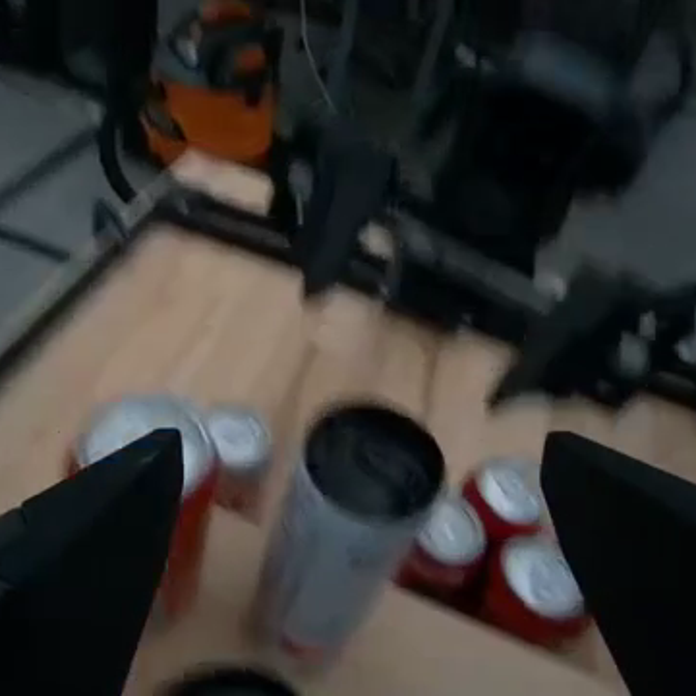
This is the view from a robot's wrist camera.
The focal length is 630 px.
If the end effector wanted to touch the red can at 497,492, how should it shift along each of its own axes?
4.9 inches right, 7.8 inches down, 11.8 inches forward
